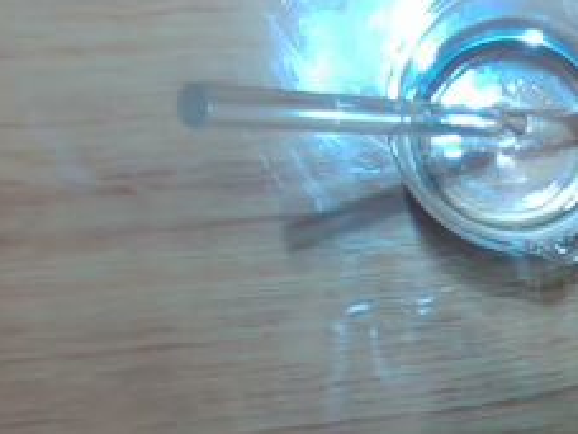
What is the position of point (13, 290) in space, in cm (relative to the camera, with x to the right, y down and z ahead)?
(-10.1, 2.8, 44.5)

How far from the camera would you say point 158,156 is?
43.8cm

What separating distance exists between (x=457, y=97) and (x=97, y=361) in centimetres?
16.6

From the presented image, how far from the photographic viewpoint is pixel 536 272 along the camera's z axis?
0.418 metres

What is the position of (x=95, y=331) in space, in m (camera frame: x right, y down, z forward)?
(-0.072, 0.043, 0.441)

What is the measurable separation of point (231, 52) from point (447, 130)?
86mm

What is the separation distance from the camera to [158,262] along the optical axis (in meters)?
0.438

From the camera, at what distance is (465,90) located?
41.2 centimetres

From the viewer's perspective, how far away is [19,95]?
0.445 m

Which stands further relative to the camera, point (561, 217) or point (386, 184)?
point (386, 184)

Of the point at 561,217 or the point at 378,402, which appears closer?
the point at 561,217

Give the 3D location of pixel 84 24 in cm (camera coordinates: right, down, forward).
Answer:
(-7.5, -7.1, 44.2)

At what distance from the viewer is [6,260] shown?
0.445 metres

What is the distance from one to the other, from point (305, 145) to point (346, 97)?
0.077ft

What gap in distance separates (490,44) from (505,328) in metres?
0.105

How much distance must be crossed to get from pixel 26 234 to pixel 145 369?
2.63 inches

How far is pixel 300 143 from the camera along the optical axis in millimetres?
431

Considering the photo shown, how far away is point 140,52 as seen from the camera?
439 mm

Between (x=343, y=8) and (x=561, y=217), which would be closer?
(x=561, y=217)

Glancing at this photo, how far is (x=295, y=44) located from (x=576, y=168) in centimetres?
11.4

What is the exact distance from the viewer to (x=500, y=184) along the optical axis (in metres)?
0.409
